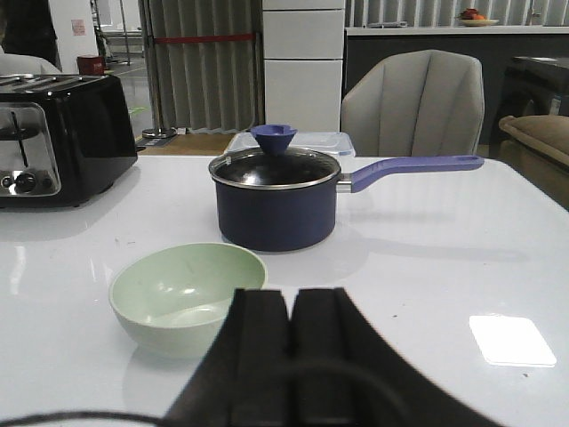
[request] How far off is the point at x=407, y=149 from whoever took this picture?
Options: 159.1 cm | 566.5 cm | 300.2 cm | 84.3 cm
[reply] 159.1 cm
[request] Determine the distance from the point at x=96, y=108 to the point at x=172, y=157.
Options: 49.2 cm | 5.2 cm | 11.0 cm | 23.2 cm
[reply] 23.2 cm
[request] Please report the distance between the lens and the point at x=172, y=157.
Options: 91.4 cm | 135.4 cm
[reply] 91.4 cm
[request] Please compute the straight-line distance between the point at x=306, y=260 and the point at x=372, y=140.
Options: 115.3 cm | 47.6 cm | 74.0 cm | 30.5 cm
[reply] 115.3 cm
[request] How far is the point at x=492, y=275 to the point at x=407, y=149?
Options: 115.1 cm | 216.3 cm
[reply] 115.1 cm
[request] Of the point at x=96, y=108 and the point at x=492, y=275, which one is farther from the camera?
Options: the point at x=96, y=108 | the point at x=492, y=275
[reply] the point at x=96, y=108
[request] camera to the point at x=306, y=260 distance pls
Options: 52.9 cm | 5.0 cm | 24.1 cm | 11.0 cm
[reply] 52.9 cm
